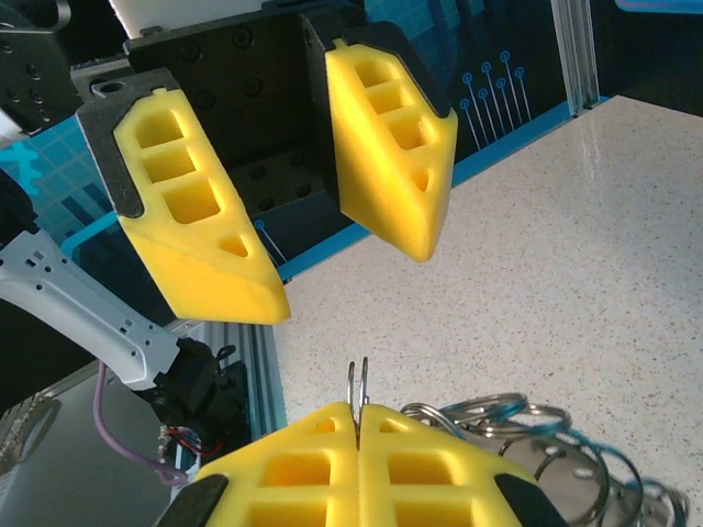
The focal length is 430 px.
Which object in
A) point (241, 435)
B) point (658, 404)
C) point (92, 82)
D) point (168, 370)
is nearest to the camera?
point (92, 82)

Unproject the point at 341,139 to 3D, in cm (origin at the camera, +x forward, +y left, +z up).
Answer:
(13.7, 0.4, 4.1)

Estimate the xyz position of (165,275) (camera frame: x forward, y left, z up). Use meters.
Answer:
(0.096, 0.042, -0.002)

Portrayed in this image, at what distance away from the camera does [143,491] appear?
571mm

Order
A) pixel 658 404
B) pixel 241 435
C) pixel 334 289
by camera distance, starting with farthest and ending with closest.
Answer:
1. pixel 334 289
2. pixel 241 435
3. pixel 658 404

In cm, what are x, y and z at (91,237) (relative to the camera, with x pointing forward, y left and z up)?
(71.9, 44.1, 5.1)

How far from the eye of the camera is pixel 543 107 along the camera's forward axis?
2.641 feet

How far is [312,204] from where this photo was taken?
0.794 m

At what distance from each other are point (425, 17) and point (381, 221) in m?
0.675

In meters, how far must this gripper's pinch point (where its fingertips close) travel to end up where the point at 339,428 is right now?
0.016

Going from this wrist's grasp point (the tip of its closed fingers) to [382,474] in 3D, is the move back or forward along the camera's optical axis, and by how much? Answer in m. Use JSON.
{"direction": "back", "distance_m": 0.030}

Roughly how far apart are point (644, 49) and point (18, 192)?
0.826 meters

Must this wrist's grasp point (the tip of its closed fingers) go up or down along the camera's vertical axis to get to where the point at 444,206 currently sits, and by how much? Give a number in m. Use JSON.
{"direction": "up", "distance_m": 0.050}

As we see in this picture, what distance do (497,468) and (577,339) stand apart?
0.444 meters

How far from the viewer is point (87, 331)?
0.429m

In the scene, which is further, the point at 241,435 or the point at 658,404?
the point at 241,435

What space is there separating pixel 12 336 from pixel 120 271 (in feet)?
0.864

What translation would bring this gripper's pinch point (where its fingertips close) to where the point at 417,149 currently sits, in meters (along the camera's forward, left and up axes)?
(0.018, -0.015, 0.065)

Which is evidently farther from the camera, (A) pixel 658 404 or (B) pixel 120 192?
(A) pixel 658 404

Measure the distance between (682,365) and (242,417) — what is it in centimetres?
48.9

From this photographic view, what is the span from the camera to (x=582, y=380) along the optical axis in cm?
41.7

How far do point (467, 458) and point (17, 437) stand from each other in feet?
3.307

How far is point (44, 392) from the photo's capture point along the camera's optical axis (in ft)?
2.884

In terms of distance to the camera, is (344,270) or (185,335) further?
(185,335)

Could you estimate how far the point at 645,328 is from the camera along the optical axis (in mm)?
426

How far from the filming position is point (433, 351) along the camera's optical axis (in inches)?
20.57

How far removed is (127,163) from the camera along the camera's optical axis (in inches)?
3.86
